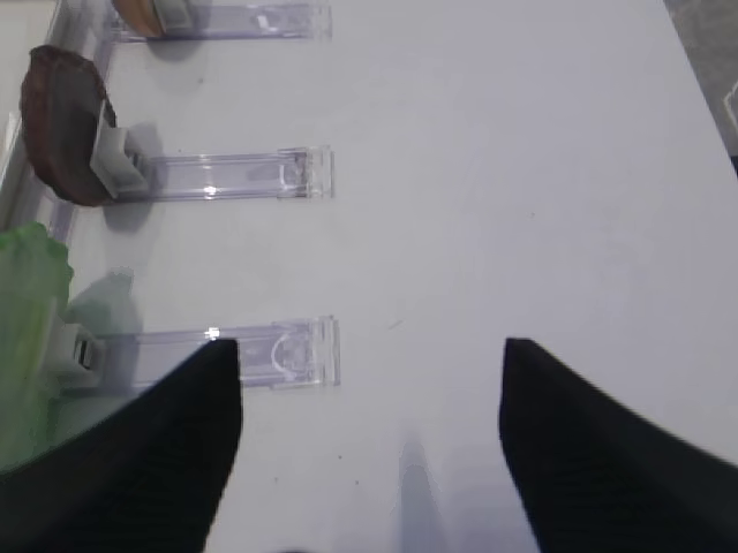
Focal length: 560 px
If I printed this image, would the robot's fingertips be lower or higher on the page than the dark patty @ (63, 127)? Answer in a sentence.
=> The robot's fingertips are lower in the image.
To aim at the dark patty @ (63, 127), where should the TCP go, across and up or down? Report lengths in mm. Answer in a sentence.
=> Centering the claw on the dark patty @ (63, 127) means moving it 162 mm left and 22 mm up.
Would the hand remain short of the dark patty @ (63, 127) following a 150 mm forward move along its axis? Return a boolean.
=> True
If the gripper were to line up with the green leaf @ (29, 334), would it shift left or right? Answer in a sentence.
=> From the hand's current position, the green leaf @ (29, 334) is to the left.
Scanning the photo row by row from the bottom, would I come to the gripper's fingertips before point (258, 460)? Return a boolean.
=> False.
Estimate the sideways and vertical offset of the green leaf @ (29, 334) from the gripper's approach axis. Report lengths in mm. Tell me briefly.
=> Move the gripper 156 mm left and 60 mm down.
